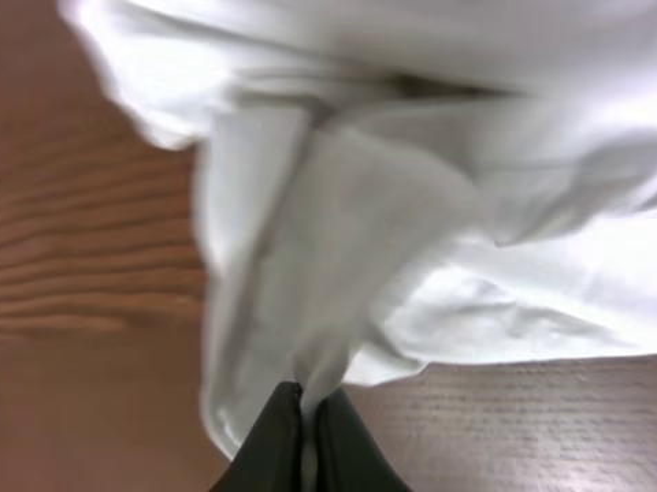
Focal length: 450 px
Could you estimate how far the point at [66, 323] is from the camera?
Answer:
22.6cm
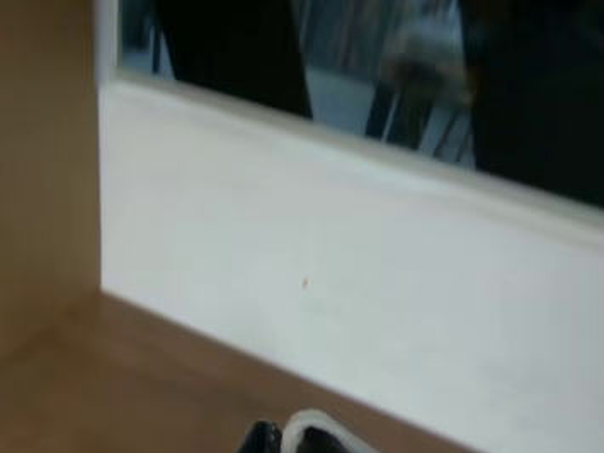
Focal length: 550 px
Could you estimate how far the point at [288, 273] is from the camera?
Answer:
79.4cm
